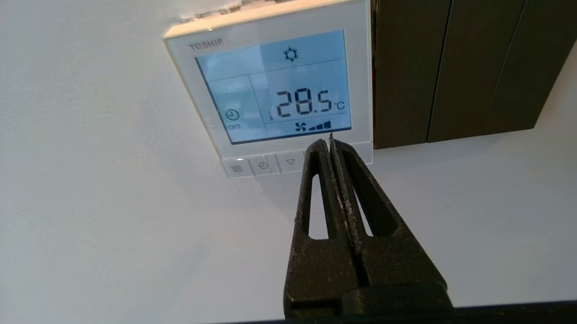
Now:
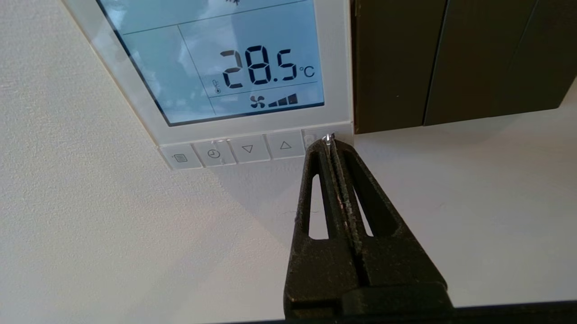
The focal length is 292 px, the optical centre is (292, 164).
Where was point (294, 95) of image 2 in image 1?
[328, 122]
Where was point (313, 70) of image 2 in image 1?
[343, 104]
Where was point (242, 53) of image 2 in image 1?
[292, 93]
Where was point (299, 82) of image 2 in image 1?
[333, 112]
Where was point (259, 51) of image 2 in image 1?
[305, 92]
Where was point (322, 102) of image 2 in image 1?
[350, 127]
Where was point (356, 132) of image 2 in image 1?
[374, 148]
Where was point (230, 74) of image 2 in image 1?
[282, 107]
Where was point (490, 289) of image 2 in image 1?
[488, 282]
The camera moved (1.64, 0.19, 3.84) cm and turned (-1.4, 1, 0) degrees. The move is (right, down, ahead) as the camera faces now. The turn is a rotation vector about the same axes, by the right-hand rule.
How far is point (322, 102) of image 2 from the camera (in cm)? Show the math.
Match in image 1: (350, 127)
Lens distortion: small
Corrected for the turn = (350, 127) rotated by (1.4, -1, 0) degrees = (345, 120)
Shift in x = 345 - 322 = 23 px
Pixels from centre = 345 - 292 = 53 px
Depth = (focal length * move right - pixels from centre * move ahead) / shift = (292 * 1.64 - 53 * 3.84) / 23 = (478.88 - 203.52) / 23 = 275.36 / 23 = 12.0 cm
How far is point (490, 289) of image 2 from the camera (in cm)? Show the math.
Match in image 1: (488, 282)
Lens distortion: small
Corrected for the turn = (488, 282) rotated by (1.4, -1, 0) degrees = (479, 272)
Shift in y = 272 - 289 = -17 px
Pixels from centre = 272 - 164 = 108 px
Depth = (focal length * move down - pixels from centre * move ahead) / shift = (292 * 0.19 - 108 * 3.84) / (-17) = (55.48 - 414.72) / (-17) = -359.24 / (-17) = 21.1 cm
